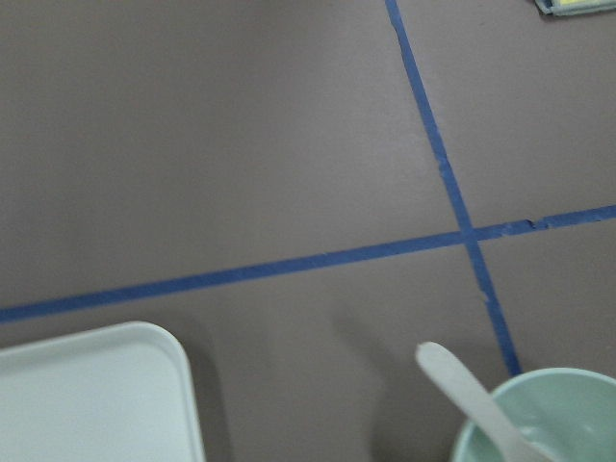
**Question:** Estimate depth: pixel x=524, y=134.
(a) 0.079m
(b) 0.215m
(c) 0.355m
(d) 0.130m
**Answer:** (c) 0.355m

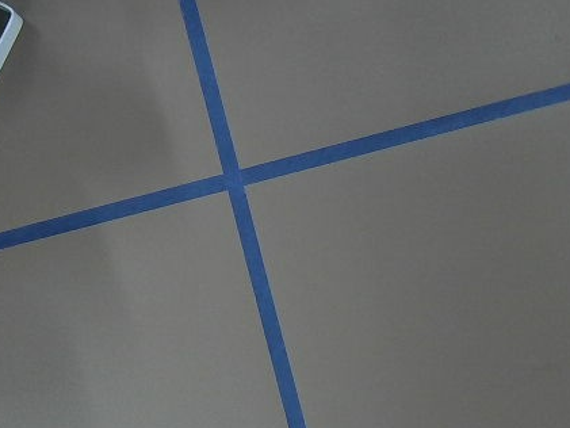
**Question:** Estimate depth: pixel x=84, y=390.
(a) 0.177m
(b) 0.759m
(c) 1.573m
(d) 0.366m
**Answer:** (d) 0.366m

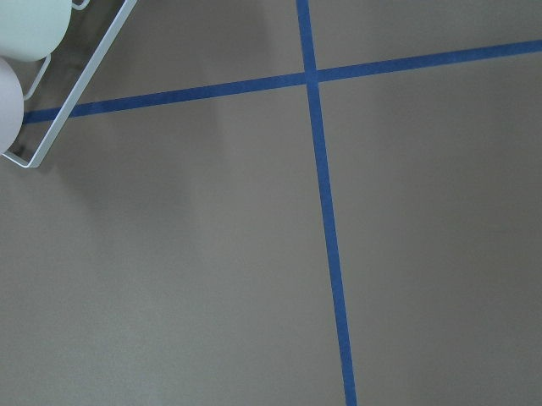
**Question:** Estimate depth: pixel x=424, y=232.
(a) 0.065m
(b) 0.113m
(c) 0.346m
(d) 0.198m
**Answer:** (c) 0.346m

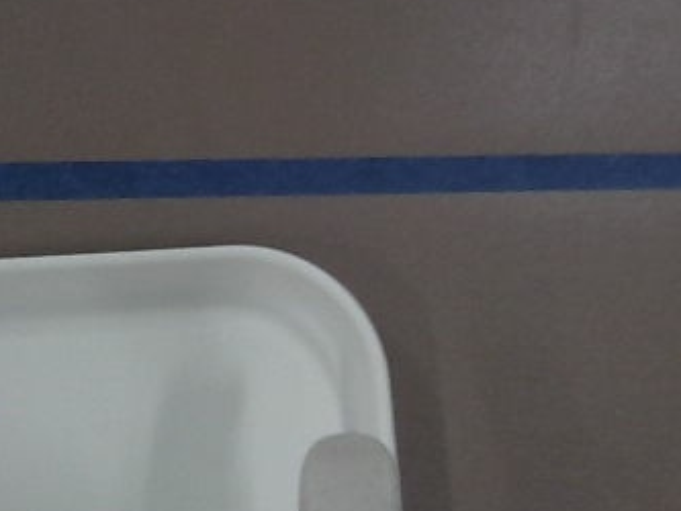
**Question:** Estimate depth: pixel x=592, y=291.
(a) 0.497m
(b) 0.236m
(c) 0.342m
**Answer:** (b) 0.236m

